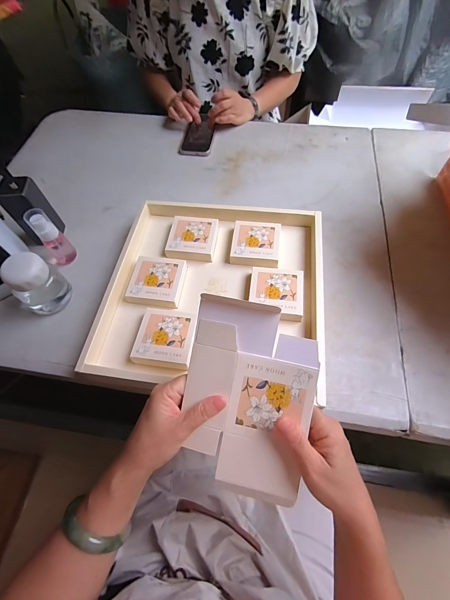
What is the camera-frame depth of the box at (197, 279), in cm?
49.7
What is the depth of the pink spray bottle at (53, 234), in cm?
52.3
